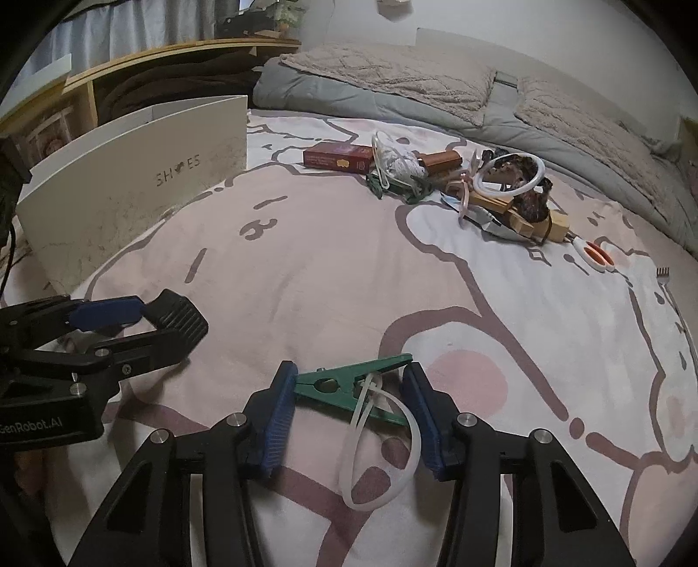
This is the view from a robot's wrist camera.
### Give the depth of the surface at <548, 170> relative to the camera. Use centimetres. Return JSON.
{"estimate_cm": 53.2}

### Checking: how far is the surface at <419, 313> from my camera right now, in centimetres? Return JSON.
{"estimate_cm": 15.0}

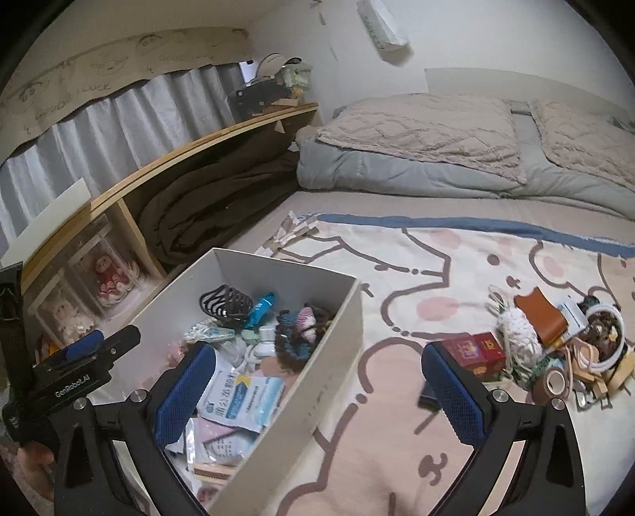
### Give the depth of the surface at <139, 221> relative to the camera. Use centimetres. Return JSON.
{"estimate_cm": 50.0}

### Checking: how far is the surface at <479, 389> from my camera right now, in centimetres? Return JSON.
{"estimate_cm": 6.5}

